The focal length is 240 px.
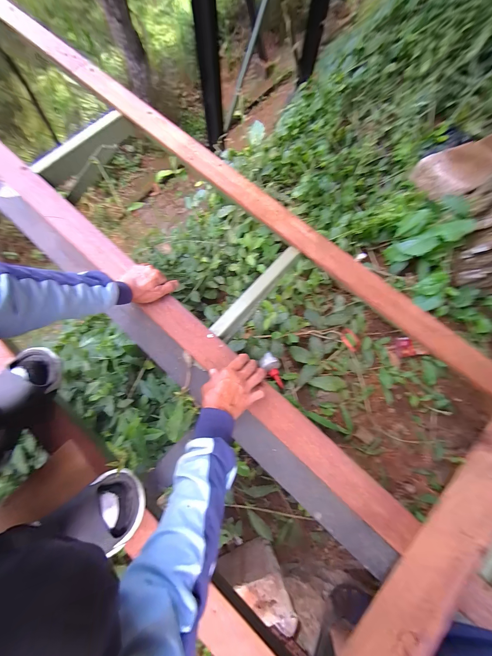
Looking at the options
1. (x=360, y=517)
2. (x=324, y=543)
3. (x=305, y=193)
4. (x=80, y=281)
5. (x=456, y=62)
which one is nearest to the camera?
(x=80, y=281)

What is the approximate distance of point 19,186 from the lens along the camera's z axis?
0.60 meters

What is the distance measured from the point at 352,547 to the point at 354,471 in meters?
0.13

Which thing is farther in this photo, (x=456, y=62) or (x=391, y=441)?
(x=456, y=62)

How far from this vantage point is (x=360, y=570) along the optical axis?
66.1 cm

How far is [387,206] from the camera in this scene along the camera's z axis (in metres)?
0.87

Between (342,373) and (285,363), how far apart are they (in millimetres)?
184

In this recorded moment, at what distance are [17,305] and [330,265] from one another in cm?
56.7

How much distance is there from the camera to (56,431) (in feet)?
1.59

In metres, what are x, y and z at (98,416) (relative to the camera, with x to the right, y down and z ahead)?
(-0.478, 0.285, 0.781)

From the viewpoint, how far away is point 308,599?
24.50 inches

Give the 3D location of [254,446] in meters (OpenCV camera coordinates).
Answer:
(0.018, 0.232, 0.469)

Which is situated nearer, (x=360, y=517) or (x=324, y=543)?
(x=360, y=517)

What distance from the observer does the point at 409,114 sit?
99.1 centimetres

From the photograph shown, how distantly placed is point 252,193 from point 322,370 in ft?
1.80

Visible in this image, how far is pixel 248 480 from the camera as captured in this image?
73.9cm

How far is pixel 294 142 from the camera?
1069 mm

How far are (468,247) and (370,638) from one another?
85.6cm

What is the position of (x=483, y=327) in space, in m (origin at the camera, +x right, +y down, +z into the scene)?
(0.735, -0.005, 0.732)

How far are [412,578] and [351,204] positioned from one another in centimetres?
105.5

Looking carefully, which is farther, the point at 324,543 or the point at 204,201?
the point at 204,201

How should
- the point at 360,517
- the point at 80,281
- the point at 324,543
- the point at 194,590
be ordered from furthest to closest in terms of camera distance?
the point at 324,543
the point at 360,517
the point at 80,281
the point at 194,590

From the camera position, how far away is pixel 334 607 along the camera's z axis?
1.906ft
